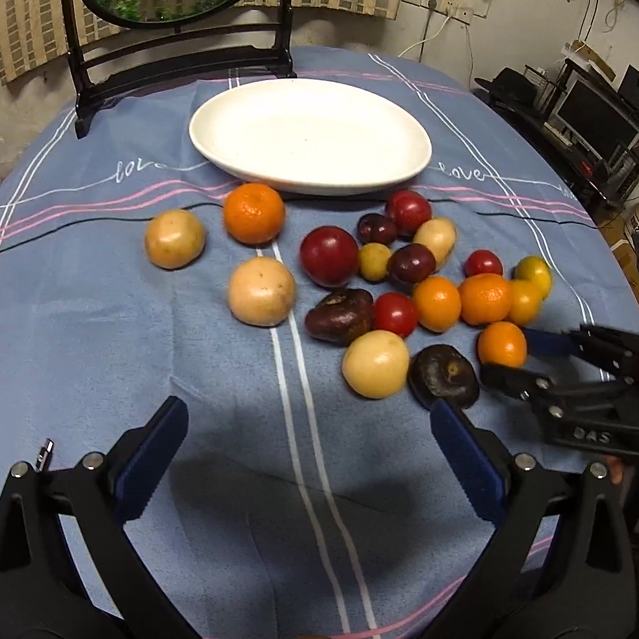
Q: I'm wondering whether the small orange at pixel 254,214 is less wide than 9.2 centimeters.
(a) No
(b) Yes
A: b
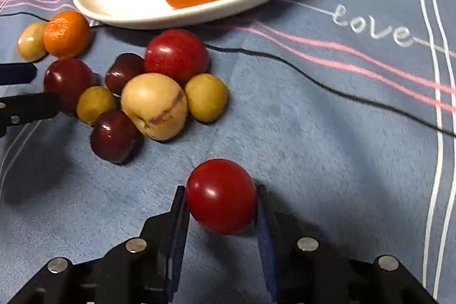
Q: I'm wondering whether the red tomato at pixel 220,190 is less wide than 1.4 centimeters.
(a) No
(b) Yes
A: a
